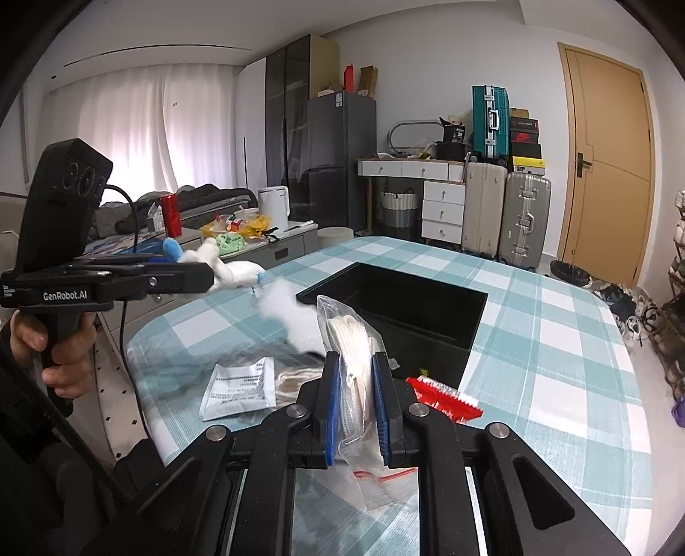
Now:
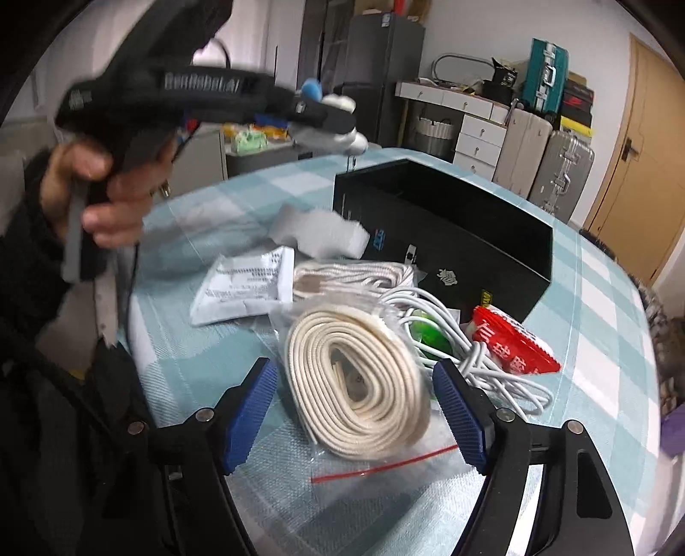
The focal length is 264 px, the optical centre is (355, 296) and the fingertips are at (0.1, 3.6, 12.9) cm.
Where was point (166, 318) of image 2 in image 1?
[182, 417]
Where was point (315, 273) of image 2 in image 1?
[294, 377]
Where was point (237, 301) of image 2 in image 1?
[235, 401]
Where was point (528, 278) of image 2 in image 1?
[454, 352]
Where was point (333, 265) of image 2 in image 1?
[307, 369]
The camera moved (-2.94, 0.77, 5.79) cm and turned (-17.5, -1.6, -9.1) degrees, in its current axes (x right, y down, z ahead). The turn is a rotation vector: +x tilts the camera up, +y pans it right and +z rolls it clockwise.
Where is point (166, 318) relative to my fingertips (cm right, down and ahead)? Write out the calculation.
In image 1: (182, 417)
Lens distortion: too large to triangulate
Depth ≈ 16.0 cm
Right of the camera ≈ -14.2 cm
Down from the camera ≈ 1.7 cm
Offset = (right, down, depth) - fingertips = (-14.2, 1.7, 16.0) - (0.1, 3.6, 12.9) = (-14.3, -1.9, 3.1) cm
If I closed now, would that point be between the fingertips? no
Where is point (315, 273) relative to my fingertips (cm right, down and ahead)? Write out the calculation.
In image 1: (294, 377)
Lens distortion: too large to triangulate
Depth ≈ 17.8 cm
Right of the camera = (x - centre x) × depth / focal length = (315 - 355) × 17.8 / 264 = -2.7 cm
Down from the camera = (y - centre y) × depth / focal length = (273 - 296) × 17.8 / 264 = -1.6 cm
Offset = (right, down, depth) - fingertips = (-2.7, -1.6, 17.8) - (0.1, 3.6, 12.9) = (-2.8, -5.2, 4.9) cm
If I closed now, would that point be between the fingertips? no
